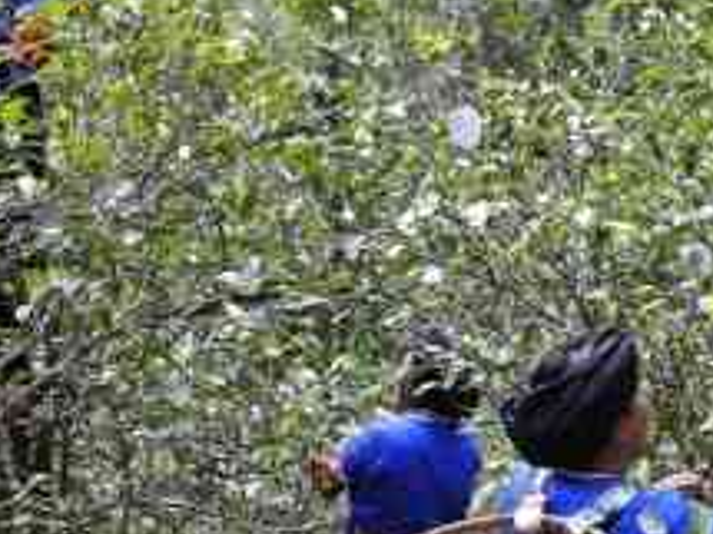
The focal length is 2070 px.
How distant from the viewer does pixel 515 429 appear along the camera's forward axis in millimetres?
3634

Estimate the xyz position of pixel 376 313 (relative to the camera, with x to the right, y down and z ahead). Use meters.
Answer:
(0.05, 0.12, 5.11)

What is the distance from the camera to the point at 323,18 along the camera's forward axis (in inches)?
241

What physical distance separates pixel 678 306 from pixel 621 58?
1.07 meters

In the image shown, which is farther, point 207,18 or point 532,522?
point 207,18

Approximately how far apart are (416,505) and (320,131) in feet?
4.28

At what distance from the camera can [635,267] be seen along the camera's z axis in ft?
14.4

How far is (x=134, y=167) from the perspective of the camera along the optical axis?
16.3ft

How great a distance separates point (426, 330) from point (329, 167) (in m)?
0.53

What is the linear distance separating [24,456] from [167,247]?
814 millimetres

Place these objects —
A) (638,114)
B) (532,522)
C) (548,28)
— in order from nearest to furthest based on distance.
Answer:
(532,522) < (638,114) < (548,28)

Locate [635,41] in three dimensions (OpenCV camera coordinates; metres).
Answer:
(0.66, -0.53, 4.96)

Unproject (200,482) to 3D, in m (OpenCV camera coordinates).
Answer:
(-0.42, 0.59, 5.59)

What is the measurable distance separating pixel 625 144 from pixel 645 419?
1.20 m

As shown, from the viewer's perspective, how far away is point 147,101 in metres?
4.95

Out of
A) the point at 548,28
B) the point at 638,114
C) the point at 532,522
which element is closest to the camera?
the point at 532,522

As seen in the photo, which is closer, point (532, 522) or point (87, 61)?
point (532, 522)

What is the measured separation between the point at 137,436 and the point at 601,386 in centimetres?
214

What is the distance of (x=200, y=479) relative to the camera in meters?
5.59

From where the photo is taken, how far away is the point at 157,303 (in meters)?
5.04

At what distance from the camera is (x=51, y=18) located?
183 inches

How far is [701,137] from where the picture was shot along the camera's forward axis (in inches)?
174
